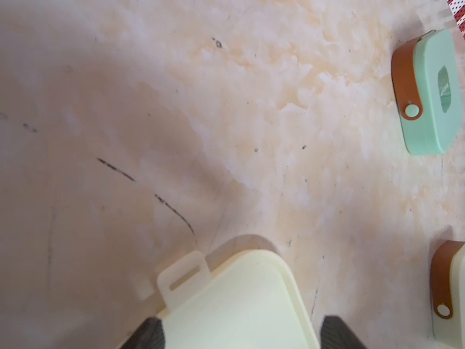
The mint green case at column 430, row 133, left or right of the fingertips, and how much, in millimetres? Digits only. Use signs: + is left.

-177

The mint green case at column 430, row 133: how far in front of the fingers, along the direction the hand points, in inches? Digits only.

7.0

